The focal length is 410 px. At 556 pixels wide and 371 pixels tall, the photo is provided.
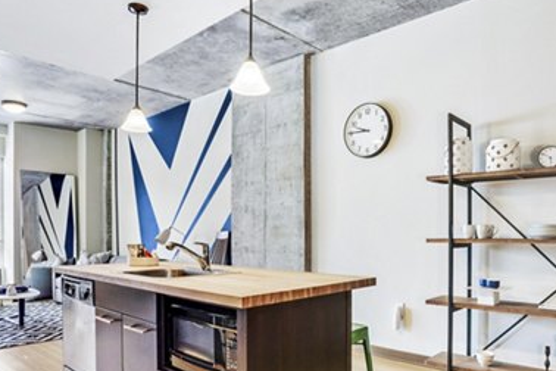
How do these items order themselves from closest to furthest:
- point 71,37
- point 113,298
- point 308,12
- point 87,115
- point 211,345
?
1. point 211,345
2. point 113,298
3. point 308,12
4. point 71,37
5. point 87,115

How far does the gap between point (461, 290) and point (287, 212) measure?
192 cm

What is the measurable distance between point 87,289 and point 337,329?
1.66m

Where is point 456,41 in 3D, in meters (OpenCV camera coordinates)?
(1.44, -1.13, 3.24)

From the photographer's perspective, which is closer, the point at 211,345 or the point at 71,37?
the point at 211,345

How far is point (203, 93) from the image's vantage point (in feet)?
18.8

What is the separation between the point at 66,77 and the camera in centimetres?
540

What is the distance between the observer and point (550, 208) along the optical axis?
8.67 ft

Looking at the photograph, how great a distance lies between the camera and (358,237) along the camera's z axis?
12.4 ft

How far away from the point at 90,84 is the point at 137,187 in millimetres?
1965

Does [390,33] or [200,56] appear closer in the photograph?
[390,33]

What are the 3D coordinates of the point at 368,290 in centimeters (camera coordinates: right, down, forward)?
(85, 99, 365)

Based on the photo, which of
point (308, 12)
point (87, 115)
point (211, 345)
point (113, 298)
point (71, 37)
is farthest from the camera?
point (87, 115)

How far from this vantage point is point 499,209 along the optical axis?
290cm

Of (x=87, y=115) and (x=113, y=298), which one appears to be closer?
(x=113, y=298)

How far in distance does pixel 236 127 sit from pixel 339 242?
197 cm

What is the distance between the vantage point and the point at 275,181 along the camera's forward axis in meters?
4.44

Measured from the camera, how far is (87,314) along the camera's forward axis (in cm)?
265

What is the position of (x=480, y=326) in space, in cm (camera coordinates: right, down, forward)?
(156, 108, 289)

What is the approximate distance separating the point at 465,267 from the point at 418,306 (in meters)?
0.54

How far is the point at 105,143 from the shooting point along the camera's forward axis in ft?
26.4

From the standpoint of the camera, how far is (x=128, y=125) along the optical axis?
3315mm

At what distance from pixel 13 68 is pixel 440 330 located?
17.5 feet
